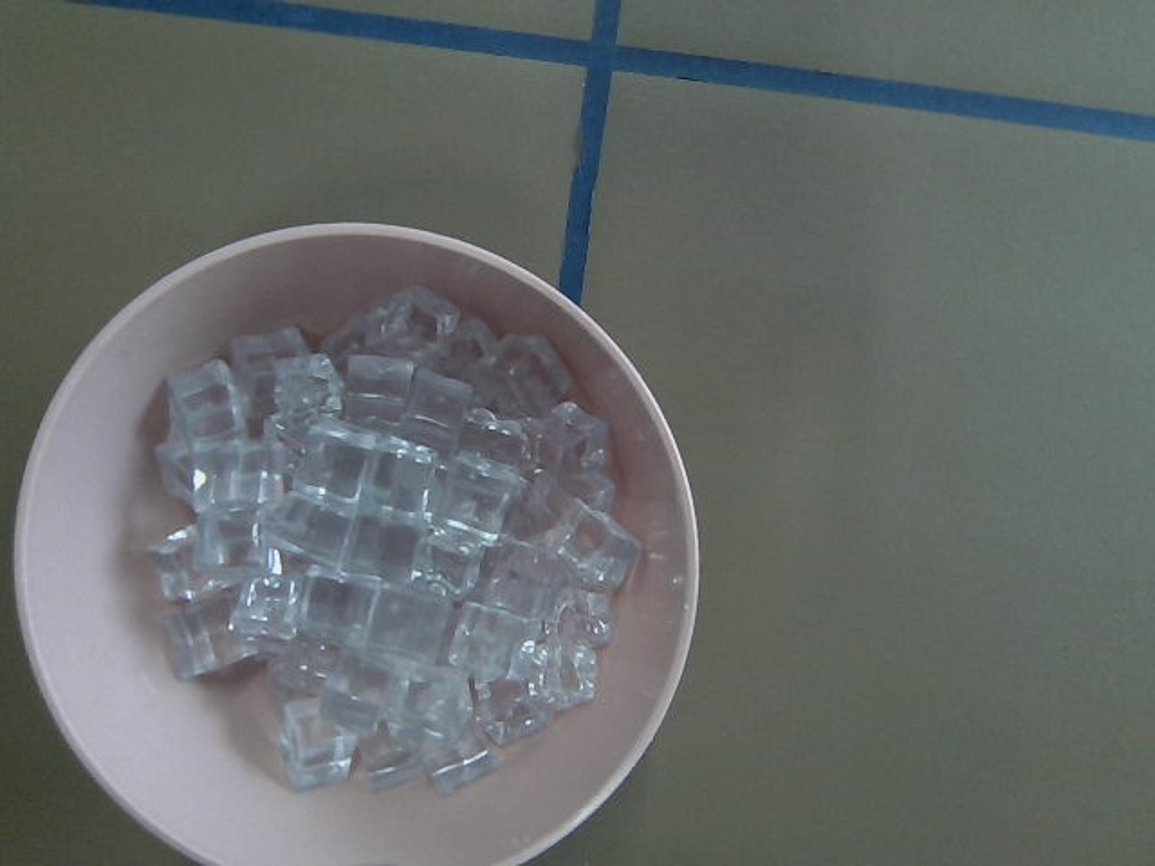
[request] Someone sees this photo directly on a screen. Which half, right or left, should they look at to find the part of the pink bowl near x=183, y=749?
[reply] Left
[request] Assuming grippers parked at each side edge of the image and the closer one picks things up, will the left gripper pick up the pink bowl near x=183, y=749?
[reply] Yes
